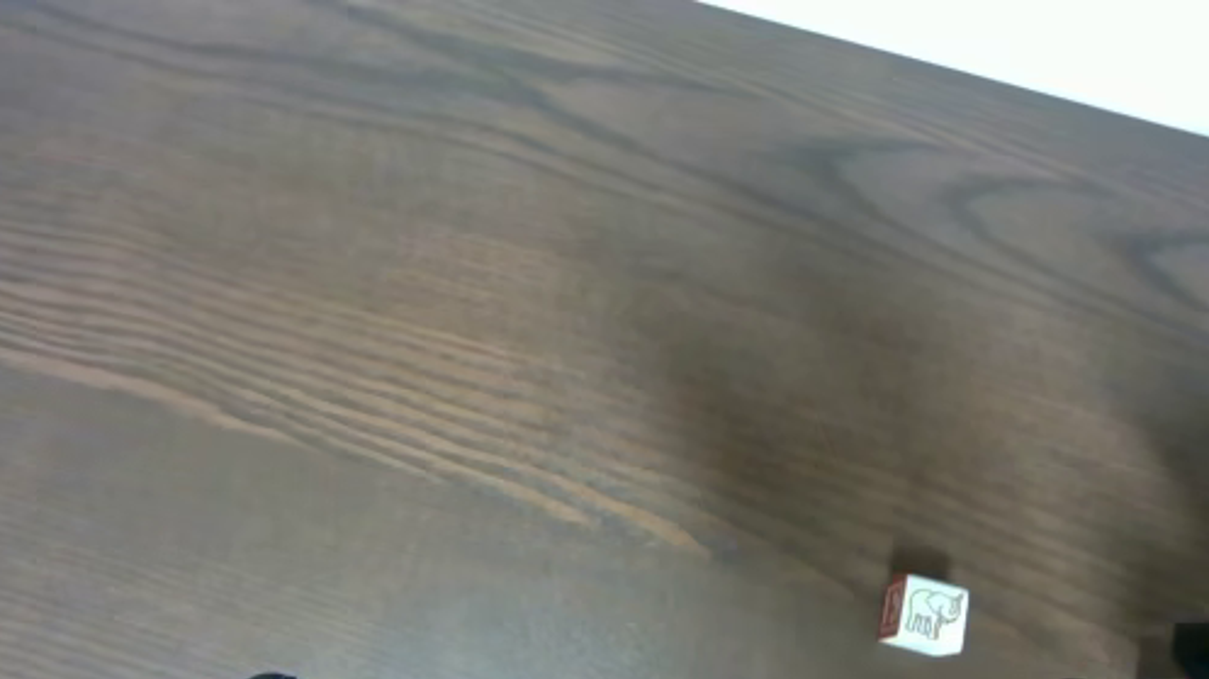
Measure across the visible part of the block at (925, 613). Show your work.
Physical size ≈ 3.4 cm
Edge pixels: (918, 650), (932, 579)
Size in pixels = √((932 - 918)² + (650 - 579)²) = 72 px
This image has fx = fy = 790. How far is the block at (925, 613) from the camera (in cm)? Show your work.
Distance from the camera = focal length · physical size / size in pixels = 790 · 3.4 / 72 = 37.3 cm
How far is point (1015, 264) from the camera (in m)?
0.464
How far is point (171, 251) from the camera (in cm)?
42.7
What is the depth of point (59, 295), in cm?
41.4
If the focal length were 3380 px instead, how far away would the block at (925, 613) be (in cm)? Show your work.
Distance from the camera = focal length · physical size / size in pixels = 3380 · 3.4 / 72 = 159.6 cm
